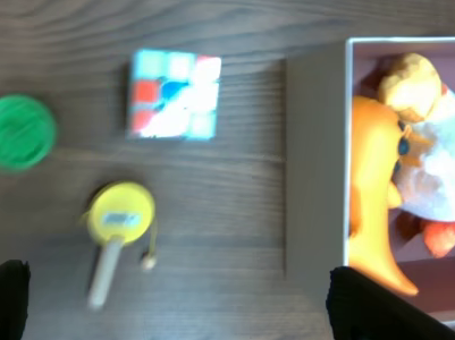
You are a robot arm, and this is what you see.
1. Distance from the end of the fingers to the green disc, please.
20.9 cm
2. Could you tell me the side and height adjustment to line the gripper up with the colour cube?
left: 0.3 cm, up: 0.8 cm
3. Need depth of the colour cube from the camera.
24.1 cm
